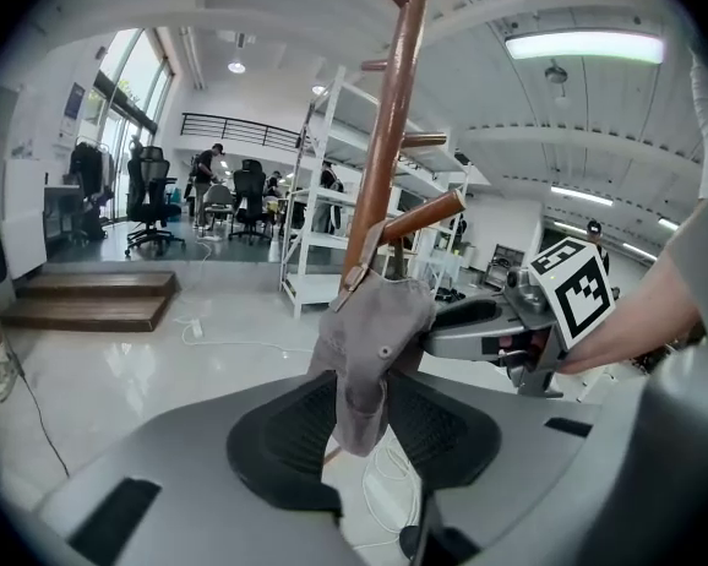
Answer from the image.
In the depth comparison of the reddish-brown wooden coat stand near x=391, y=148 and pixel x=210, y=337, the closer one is the reddish-brown wooden coat stand near x=391, y=148.
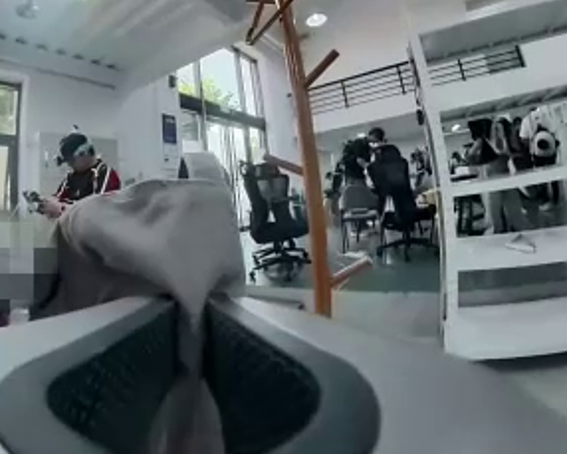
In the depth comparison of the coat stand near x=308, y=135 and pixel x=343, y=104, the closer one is the coat stand near x=308, y=135.
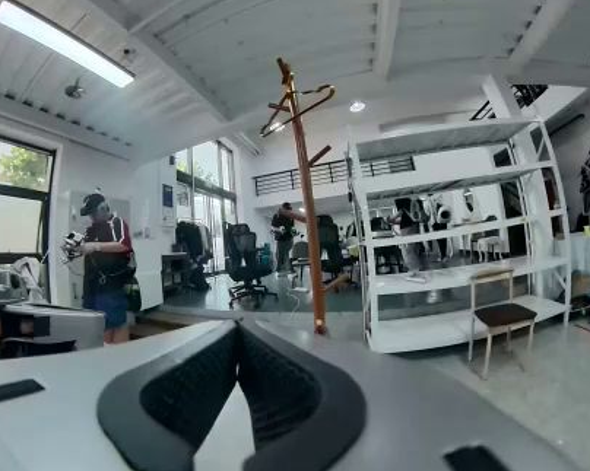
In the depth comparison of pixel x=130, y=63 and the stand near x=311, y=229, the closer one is the stand near x=311, y=229.
